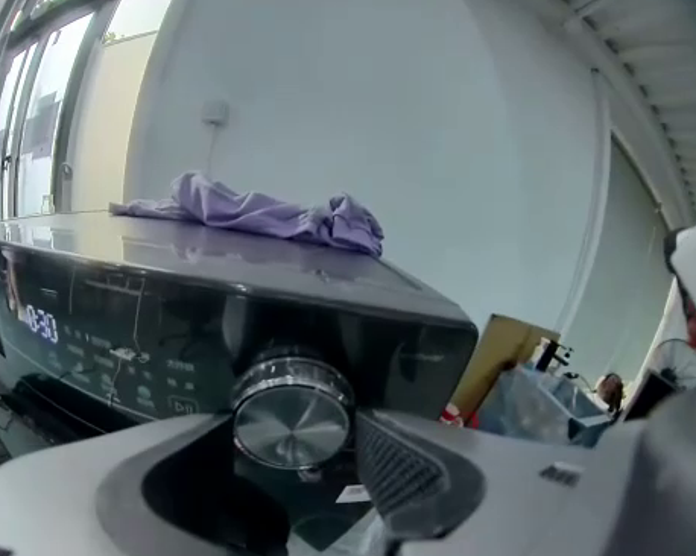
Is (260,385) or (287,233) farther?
(287,233)

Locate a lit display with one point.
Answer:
[43, 322]

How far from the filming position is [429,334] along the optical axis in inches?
4.75

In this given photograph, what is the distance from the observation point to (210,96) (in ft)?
2.071

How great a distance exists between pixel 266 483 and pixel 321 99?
0.986 m

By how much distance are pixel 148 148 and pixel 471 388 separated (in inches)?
74.87

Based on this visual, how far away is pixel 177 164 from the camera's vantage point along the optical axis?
0.667 meters

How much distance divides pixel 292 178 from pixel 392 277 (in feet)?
2.277

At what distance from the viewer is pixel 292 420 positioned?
102mm

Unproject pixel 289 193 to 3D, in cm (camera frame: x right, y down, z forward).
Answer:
(-19.9, -30.4, 77.8)

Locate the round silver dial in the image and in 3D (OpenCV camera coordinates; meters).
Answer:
[292,413], at (-0.026, 0.069, 0.102)

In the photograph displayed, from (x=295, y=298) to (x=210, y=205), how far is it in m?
0.301

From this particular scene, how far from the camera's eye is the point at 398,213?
0.858 meters

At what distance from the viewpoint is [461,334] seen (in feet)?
0.413

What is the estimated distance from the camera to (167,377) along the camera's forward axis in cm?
9.1

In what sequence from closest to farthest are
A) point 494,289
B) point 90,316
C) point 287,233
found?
point 90,316 → point 287,233 → point 494,289

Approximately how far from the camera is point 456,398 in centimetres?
117.1

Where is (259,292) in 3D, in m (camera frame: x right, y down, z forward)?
(-0.040, 0.006, 0.098)

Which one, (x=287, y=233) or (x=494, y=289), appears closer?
(x=287, y=233)
